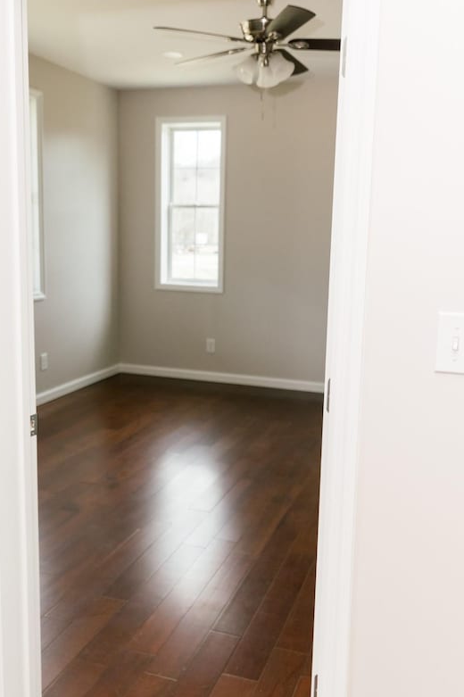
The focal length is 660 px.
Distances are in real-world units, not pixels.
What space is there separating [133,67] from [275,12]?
1772 millimetres

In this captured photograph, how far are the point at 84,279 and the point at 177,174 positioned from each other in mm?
1380

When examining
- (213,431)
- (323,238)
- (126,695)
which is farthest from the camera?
(323,238)

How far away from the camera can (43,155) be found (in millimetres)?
5167

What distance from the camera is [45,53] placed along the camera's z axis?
4898 mm

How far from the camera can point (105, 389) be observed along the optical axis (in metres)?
6.01

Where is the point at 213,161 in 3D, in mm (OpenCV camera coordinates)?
(-172, -1758, 6140)

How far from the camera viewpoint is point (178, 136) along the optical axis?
6239mm

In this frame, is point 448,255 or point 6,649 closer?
point 448,255

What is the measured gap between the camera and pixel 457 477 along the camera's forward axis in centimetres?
132

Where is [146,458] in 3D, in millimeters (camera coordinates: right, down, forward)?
(-554, 712, 4326)

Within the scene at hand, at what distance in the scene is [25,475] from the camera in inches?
70.0

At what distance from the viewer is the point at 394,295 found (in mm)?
1309

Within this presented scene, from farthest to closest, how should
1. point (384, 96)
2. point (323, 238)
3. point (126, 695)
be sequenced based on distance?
point (323, 238)
point (126, 695)
point (384, 96)

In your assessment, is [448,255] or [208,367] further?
[208,367]

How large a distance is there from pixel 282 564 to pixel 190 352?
3593 mm

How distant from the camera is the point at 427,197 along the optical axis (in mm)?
1255

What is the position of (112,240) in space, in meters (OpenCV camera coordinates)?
(-1.16, -1.05, 6.38)

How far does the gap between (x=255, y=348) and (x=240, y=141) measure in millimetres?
1891

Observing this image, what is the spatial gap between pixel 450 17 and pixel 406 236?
402 millimetres

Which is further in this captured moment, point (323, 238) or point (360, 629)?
point (323, 238)

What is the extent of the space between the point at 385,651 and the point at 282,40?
305 cm

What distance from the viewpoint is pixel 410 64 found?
4.01 feet
